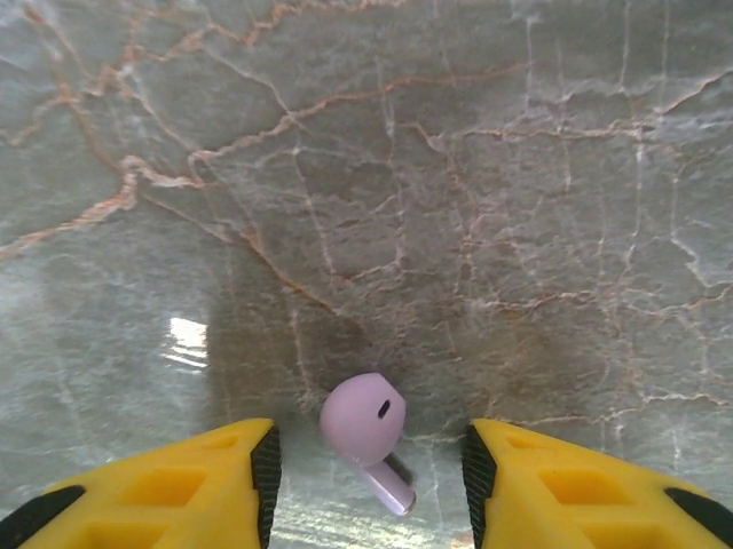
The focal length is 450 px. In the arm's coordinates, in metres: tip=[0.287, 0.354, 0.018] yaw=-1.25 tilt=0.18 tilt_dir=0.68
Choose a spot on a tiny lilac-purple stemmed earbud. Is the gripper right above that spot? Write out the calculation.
Tiny lilac-purple stemmed earbud: pixel (362, 414)
Going straight down, the gripper lands at: (372, 438)
Error right in the image ≈ -0.002 m
Error up in the image ≈ 0.011 m
Image right, in the arm's axes = (cos(yaw), sin(yaw)) = (cos(-1.25), sin(-1.25)) = (0.315, -0.949)
Image up, in the arm's axes = (-sin(yaw), cos(yaw)) = (0.949, 0.315)
Move = error right × image right + error up × image up = -0.002 × (0.315, -0.949) + 0.011 × (0.949, 0.315) = (0.010, 0.005) m
Target = tip + move = (0.287, 0.354) + (0.010, 0.005) = (0.297, 0.359) m
Distance to move = √(0.010² + 0.005²) = 0.011 m
Lined up (within 0.02 m)? 0.011 < 0.02, so yes
